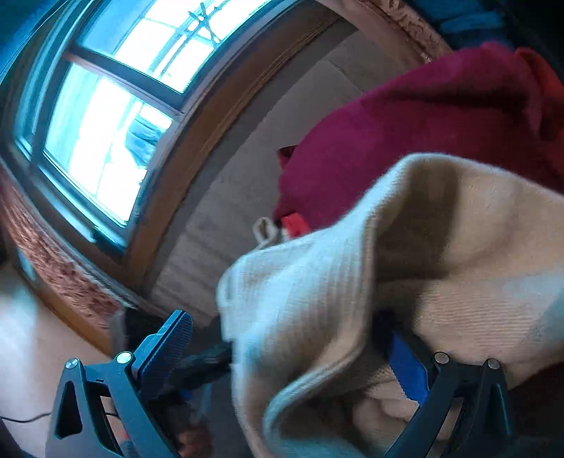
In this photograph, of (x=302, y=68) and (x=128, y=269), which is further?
(x=128, y=269)

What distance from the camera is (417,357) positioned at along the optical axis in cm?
6.2

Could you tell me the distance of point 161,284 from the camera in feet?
2.987

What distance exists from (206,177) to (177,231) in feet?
0.827

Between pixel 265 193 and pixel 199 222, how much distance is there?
10.75 inches

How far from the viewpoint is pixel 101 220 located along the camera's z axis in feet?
2.692

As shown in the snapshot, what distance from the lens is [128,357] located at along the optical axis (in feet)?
0.200

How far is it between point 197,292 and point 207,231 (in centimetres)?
32.4

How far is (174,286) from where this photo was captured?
0.915m

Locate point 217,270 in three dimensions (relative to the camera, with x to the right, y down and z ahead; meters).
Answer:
(-0.264, 0.106, 0.866)

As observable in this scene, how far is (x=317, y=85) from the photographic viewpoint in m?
0.521

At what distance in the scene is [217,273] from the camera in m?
0.876

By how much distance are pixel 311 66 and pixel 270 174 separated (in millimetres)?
388

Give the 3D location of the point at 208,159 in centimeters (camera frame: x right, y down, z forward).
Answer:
(-24.3, -28.5, 65.7)

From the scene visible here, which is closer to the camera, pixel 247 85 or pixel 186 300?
pixel 247 85

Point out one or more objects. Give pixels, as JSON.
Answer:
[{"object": "window", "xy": [106, 123]}, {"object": "cream sweater", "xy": [441, 247]}, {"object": "dark red garment", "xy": [405, 134]}]

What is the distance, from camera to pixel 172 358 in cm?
8.3
